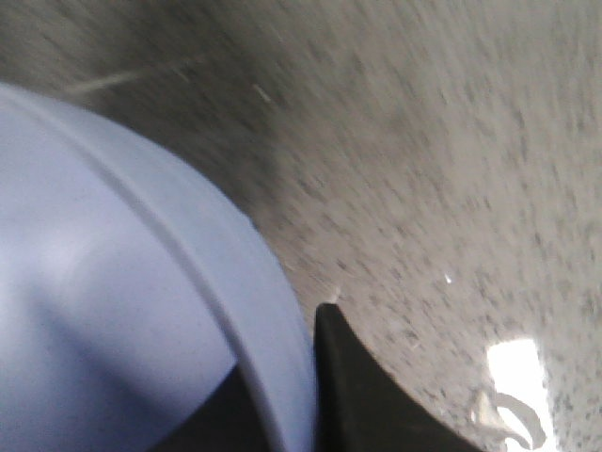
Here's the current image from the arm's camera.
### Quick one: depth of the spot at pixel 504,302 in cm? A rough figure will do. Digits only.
17

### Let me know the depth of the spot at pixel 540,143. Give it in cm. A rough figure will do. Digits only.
17

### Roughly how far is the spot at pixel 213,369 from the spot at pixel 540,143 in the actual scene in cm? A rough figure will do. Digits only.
14

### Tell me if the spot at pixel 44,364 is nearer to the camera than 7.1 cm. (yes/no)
No.

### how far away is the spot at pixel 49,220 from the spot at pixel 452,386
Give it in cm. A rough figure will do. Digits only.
15

